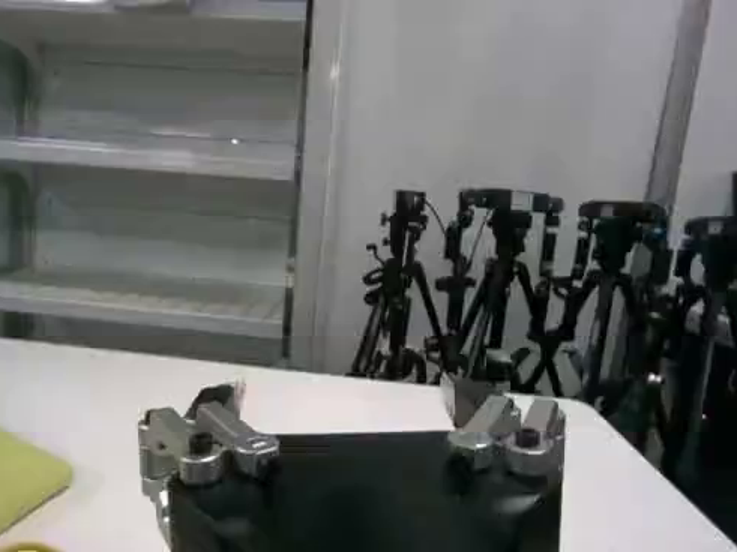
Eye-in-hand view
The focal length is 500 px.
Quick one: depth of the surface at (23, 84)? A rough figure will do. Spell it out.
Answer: five feet
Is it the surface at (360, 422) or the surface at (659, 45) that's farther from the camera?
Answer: the surface at (659, 45)
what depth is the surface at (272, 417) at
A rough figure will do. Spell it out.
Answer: two feet
